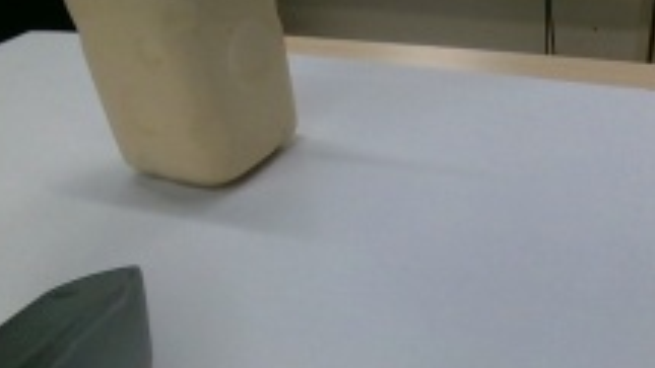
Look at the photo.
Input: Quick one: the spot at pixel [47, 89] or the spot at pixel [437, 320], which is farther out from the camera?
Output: spot at pixel [47, 89]
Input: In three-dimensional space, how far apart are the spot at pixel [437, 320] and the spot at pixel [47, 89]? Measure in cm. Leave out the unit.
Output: 41.1
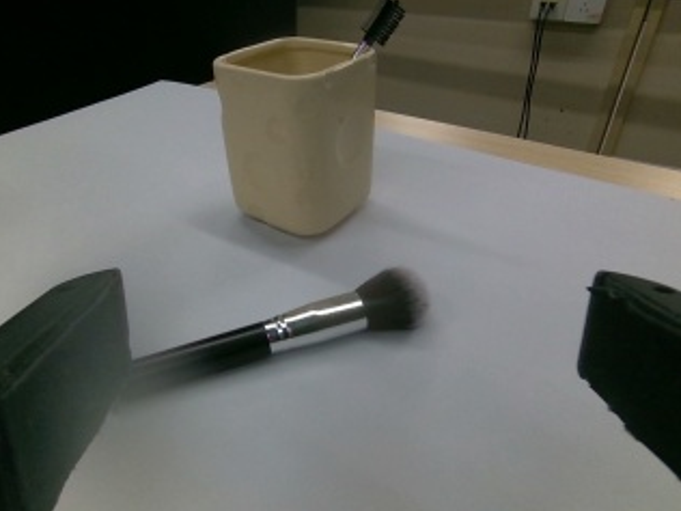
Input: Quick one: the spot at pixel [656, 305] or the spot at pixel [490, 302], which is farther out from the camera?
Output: spot at pixel [490, 302]
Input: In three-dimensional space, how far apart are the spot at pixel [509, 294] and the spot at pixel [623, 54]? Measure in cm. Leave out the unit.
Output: 128.2
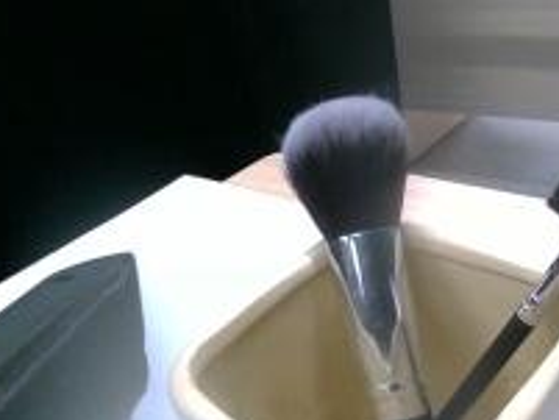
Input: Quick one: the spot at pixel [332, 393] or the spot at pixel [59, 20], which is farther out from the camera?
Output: spot at pixel [59, 20]
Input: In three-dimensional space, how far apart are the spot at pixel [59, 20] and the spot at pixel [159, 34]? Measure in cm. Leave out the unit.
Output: 22.8
